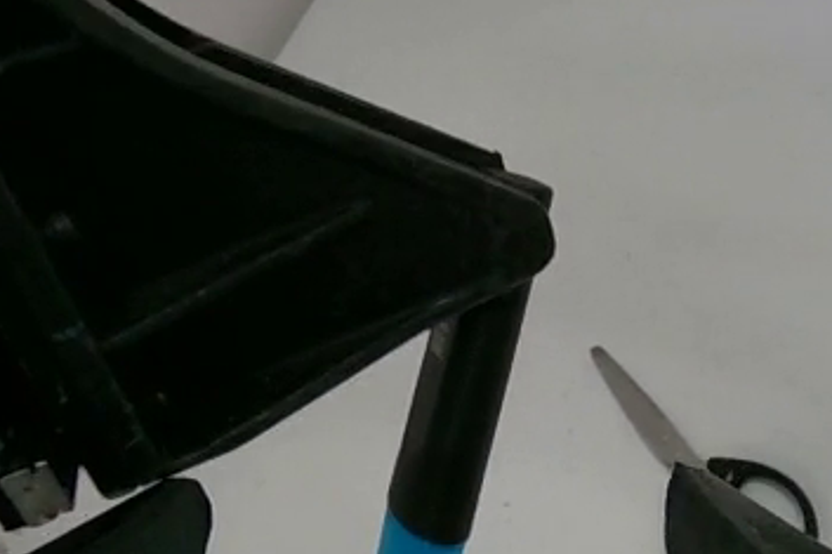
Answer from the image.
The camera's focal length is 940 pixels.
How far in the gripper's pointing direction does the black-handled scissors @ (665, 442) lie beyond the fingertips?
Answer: 17.3 cm
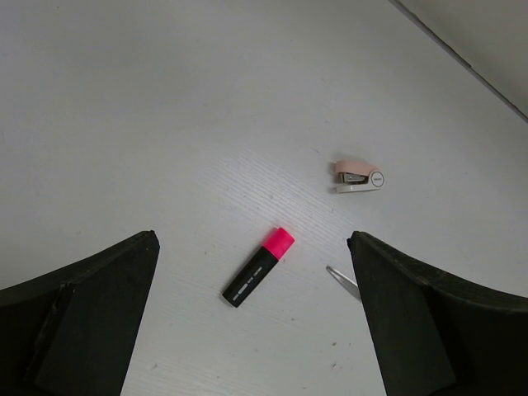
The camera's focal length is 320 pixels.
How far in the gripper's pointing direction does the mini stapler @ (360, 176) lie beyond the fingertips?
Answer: 20.9 cm
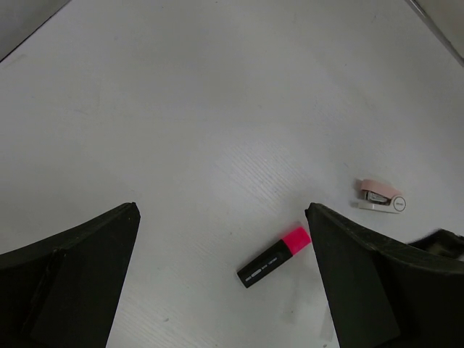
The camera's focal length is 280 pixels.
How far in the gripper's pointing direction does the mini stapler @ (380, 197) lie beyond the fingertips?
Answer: 14.5 cm
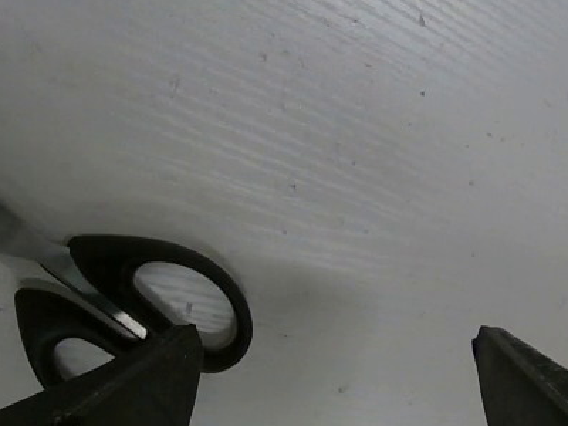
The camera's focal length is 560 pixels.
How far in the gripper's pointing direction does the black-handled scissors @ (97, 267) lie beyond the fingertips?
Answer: 2.1 cm
